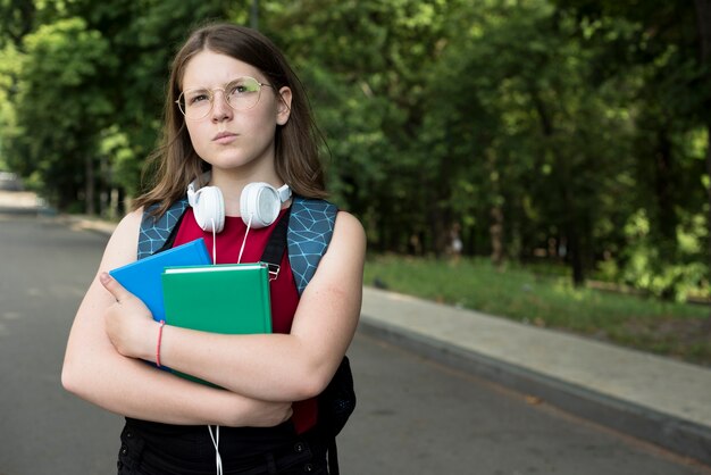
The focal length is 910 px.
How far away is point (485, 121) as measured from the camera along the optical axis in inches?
1029

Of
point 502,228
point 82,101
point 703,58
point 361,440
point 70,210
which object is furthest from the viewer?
point 70,210

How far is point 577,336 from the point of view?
9.72 m

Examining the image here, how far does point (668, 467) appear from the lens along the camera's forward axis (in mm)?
5598

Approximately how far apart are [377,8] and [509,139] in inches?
223

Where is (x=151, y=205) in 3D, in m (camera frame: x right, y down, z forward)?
(-0.41, -0.07, 1.83)

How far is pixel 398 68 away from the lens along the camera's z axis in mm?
28000

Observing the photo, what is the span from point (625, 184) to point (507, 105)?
514 centimetres

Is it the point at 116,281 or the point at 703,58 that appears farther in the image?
the point at 703,58

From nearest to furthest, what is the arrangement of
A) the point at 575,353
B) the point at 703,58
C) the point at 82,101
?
the point at 575,353, the point at 703,58, the point at 82,101

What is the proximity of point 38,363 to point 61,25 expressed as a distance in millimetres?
16160

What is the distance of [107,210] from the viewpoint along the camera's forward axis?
55125 millimetres

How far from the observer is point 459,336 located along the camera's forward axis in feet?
31.5

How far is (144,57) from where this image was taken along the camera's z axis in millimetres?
22781

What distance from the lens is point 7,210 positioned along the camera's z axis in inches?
2333

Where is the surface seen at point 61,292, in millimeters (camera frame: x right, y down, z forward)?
(-4666, 875, 14391)

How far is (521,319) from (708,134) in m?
3.12

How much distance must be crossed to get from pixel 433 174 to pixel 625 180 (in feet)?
21.0

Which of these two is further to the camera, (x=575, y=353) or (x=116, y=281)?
(x=575, y=353)

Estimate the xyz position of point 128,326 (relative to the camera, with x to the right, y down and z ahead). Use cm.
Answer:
(-40, 16, 158)

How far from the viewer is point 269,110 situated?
1.77 metres

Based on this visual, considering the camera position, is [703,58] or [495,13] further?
[495,13]

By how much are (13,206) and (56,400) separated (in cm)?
6832
